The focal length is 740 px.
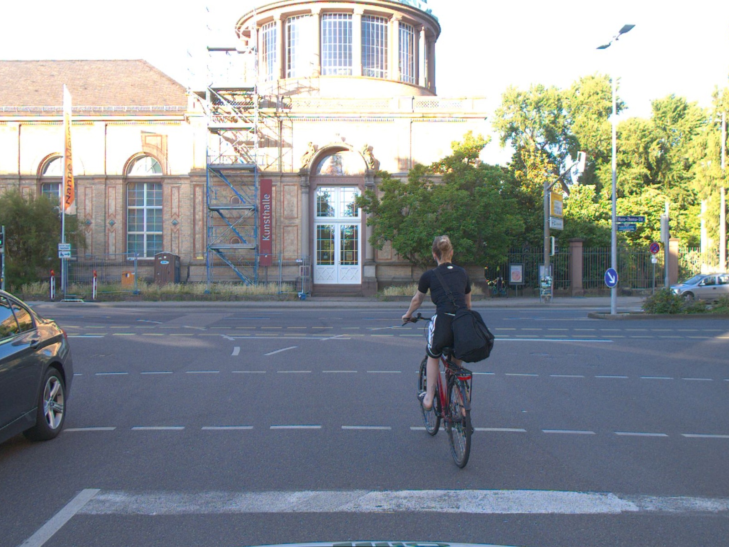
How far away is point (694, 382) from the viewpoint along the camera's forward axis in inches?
435

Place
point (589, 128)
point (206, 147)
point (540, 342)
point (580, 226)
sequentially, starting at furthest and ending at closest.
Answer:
point (589, 128)
point (580, 226)
point (206, 147)
point (540, 342)

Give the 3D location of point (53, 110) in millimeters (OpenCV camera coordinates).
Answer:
(-17743, -8834, 41585)

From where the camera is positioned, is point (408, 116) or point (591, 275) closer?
point (408, 116)

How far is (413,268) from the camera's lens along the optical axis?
40.9 m

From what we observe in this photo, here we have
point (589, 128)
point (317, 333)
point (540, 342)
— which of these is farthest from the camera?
point (589, 128)

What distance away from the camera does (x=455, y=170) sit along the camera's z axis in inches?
1472

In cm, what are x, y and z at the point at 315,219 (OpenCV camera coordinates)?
(-271, -291, 4108)

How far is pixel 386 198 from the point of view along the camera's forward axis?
37246mm

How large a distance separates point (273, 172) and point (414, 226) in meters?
9.20

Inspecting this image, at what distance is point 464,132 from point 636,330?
2354cm

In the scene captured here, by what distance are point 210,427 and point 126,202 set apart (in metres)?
36.8

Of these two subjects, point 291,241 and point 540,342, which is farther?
point 291,241

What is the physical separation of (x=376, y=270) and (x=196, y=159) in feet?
37.9

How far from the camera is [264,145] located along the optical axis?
40.6m

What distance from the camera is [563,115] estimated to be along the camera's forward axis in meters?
75.7

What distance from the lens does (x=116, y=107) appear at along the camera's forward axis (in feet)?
138

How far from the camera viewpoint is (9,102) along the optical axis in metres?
43.0

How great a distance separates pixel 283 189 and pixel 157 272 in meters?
8.10

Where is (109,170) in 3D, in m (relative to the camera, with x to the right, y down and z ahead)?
(-14.46, -5.56, 41.46)

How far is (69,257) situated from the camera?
1395 inches

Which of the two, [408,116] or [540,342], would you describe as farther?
[408,116]

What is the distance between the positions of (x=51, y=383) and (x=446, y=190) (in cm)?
3166
